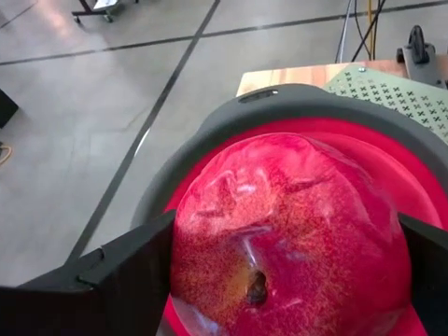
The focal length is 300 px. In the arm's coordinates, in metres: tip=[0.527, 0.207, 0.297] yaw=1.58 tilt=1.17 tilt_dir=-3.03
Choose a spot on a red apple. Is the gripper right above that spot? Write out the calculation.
Red apple: pixel (288, 232)
Spot straight below the gripper: (285, 223)
Gap right in the picture ≈ 0.004 m
Gap up in the picture ≈ -0.020 m
Picture right, in the arm's axes = (cos(yaw), sin(yaw)) = (cos(1.58), sin(1.58)) = (-0.009, 1.000)
Picture up, in the arm's axes = (-sin(yaw), cos(yaw)) = (-1.000, -0.009)
Move = gap right × picture right + gap up × picture up = 0.004 × (-0.009, 1.000) + (-0.020) × (-1.000, -0.009) = (0.020, 0.004) m
Goal = tip + move = (0.527, 0.207) + (0.020, 0.004) = (0.547, 0.211) m
Length of the move = √(0.020² + 0.004²) = 0.02040 m
Lined up (within 0.02 m)? 0.02040 ≥ 0.02, so no
